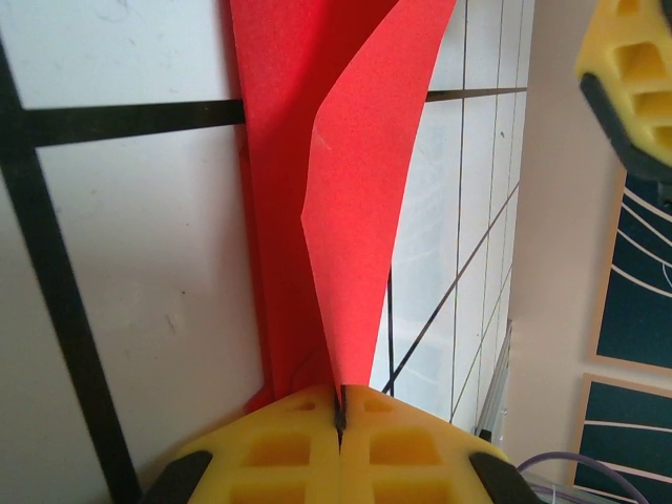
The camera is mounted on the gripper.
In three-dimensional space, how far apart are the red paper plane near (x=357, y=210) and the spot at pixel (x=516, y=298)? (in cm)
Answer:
55 cm
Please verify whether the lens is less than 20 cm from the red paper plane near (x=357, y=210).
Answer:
yes
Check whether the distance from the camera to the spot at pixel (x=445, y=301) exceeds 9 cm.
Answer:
yes
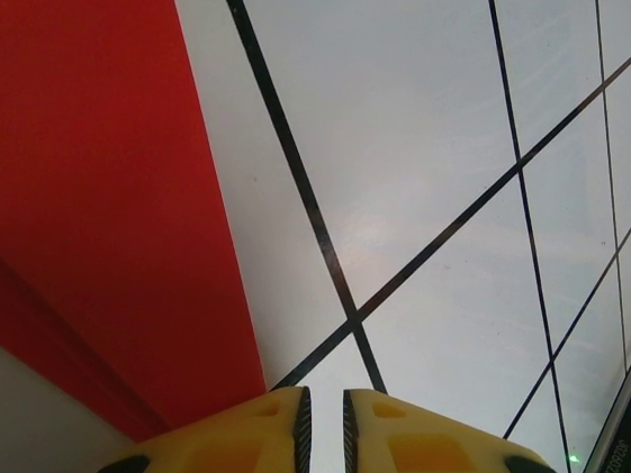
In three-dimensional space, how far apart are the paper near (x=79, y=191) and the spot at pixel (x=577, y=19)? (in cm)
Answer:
22 cm
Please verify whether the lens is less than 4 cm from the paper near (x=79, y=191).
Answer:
no
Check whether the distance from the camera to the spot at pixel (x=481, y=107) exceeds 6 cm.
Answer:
yes
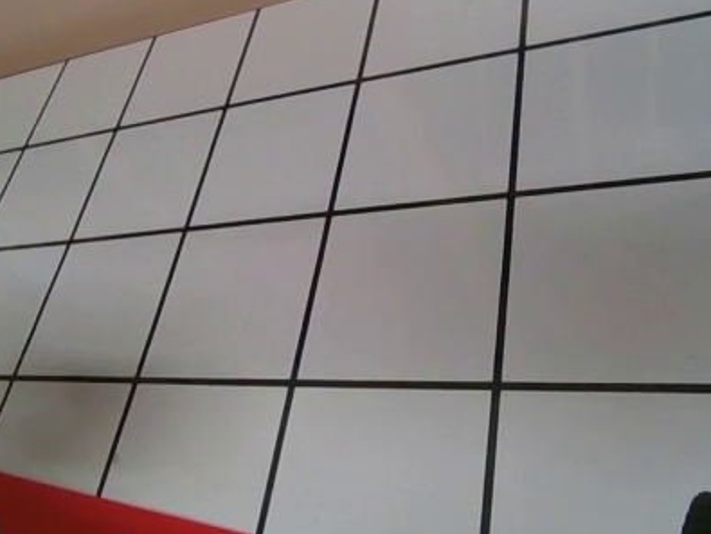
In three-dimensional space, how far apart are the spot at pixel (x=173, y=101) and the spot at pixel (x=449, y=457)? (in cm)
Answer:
34 cm
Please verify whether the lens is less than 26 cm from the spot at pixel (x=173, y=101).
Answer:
no
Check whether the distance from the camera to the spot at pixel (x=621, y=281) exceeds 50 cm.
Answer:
no
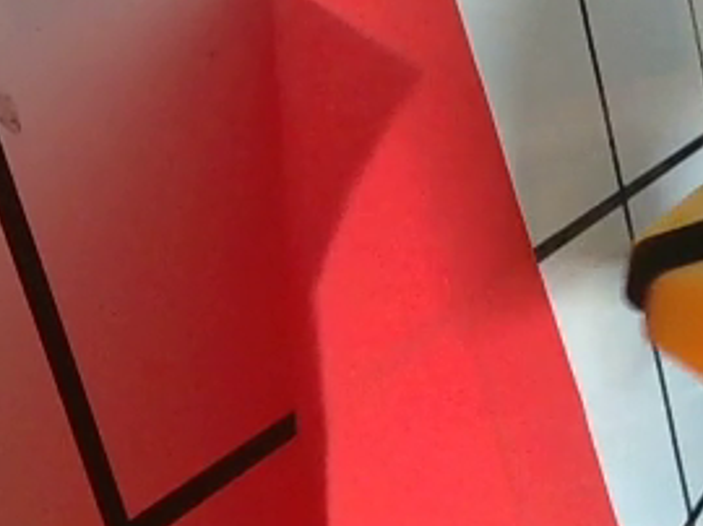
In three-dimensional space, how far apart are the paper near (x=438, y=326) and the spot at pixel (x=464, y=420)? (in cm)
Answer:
2 cm
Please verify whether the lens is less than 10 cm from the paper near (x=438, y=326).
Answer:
no
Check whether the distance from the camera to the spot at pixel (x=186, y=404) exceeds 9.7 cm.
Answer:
yes
